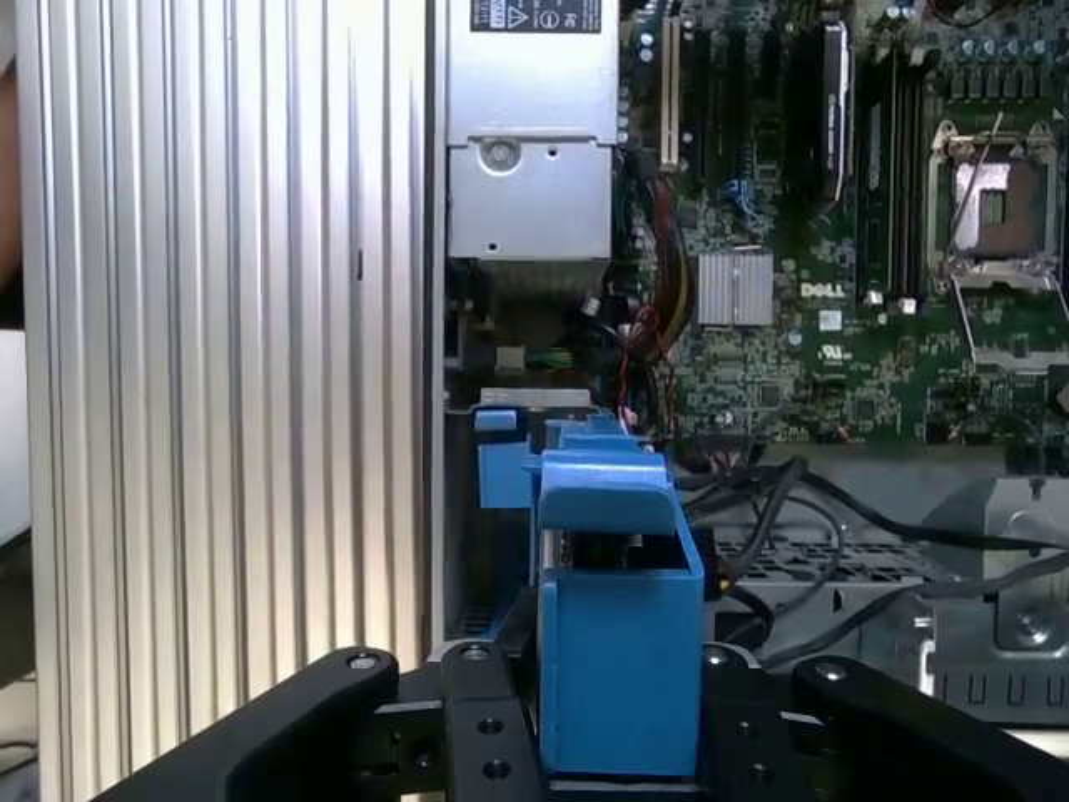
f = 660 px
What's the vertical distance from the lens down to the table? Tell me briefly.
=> The camera is at 41.2 cm.
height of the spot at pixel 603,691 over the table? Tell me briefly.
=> Its height is 30.9 cm.
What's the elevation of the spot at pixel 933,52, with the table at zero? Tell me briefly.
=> Its height is 3.8 cm.
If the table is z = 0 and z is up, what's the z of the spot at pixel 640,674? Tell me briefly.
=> It's 30.9 cm up.
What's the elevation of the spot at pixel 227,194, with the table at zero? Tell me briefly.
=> Its height is 0.0 cm.
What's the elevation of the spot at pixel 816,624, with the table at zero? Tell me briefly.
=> It's 8.9 cm up.
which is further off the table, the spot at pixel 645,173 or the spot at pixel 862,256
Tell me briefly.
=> The spot at pixel 645,173 is higher.
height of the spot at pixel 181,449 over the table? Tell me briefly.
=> Its height is 0.0 cm.
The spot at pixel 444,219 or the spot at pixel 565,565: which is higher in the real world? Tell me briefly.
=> It's the spot at pixel 565,565.
